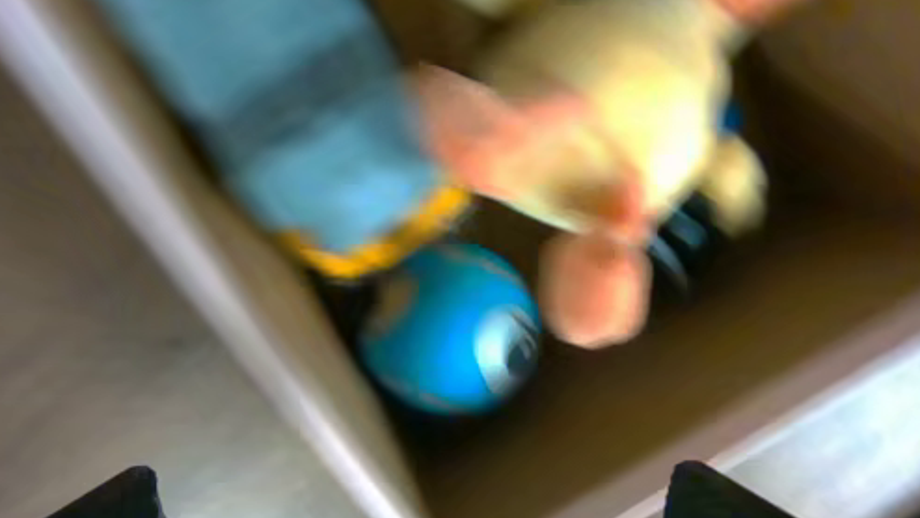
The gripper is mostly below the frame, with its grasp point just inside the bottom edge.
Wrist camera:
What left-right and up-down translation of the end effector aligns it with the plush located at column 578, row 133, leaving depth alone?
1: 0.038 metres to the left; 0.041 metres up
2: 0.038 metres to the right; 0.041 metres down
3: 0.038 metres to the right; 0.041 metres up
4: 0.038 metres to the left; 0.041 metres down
3: 0.038 metres to the right; 0.041 metres up
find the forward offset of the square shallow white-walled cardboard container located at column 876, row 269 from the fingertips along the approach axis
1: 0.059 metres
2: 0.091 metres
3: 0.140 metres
2: 0.091 metres
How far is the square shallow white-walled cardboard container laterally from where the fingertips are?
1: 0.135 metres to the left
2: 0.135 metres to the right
2: 0.135 metres to the right
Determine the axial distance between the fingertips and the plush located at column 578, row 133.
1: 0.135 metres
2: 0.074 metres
2: 0.074 metres
